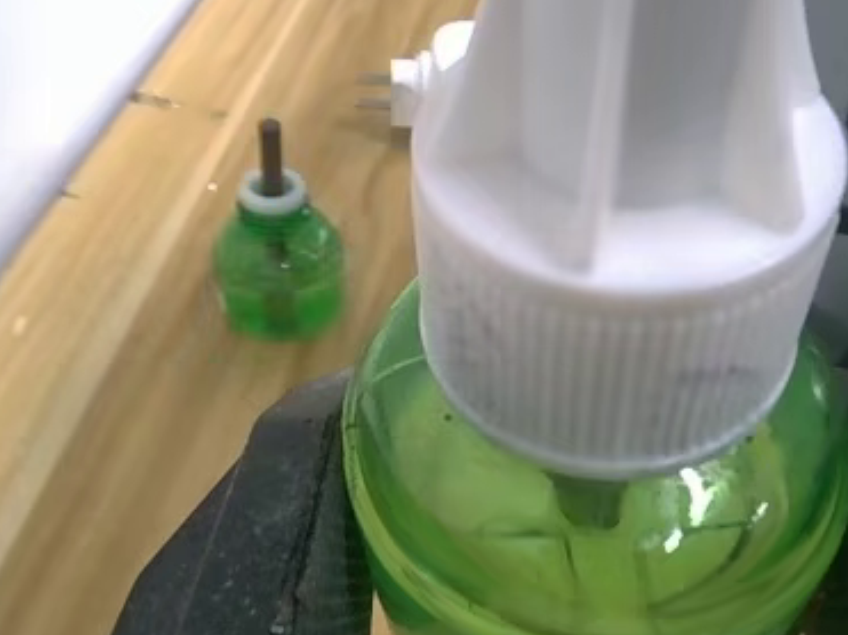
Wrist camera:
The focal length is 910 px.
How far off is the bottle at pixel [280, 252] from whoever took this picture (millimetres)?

292

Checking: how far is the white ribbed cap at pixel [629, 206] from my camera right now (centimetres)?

5.6

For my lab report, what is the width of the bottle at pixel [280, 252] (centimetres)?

3.5

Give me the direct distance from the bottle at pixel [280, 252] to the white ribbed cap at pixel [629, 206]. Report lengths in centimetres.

24.8

